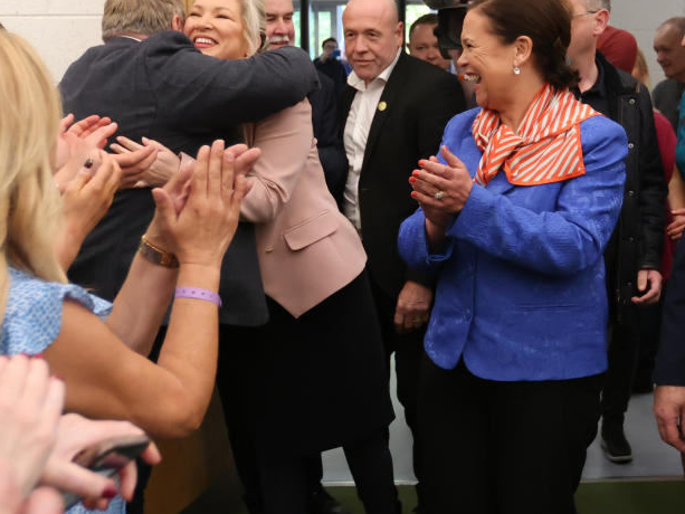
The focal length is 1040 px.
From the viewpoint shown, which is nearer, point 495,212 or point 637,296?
point 495,212

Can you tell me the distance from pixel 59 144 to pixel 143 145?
384 millimetres

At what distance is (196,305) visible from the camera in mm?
1484

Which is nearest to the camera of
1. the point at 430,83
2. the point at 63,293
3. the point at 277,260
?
the point at 63,293

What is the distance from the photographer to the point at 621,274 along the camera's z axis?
2.78 m

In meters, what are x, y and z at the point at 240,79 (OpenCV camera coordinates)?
(-0.22, -0.37, 2.19)

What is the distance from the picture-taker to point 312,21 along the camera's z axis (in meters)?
20.5

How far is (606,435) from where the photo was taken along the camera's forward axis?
382 cm

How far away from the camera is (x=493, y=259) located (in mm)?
2024

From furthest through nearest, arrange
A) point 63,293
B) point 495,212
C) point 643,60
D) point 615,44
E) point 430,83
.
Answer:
point 643,60
point 615,44
point 430,83
point 495,212
point 63,293

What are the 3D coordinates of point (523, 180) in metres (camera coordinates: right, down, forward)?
(0.35, -0.15, 2.01)

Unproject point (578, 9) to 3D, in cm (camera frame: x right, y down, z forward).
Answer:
(65, -68, 285)

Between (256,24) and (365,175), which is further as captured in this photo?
(365,175)

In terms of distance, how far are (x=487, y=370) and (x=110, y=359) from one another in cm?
93

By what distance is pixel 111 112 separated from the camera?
87.6 inches

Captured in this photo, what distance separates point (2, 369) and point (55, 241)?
0.54 metres

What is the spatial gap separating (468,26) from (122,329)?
0.97 metres

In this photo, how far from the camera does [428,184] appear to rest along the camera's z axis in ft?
6.38

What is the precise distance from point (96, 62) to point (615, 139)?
110cm

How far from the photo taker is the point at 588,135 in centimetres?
201

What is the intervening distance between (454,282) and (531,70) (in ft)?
1.48

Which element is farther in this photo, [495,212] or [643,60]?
[643,60]

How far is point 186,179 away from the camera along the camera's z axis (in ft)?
5.17
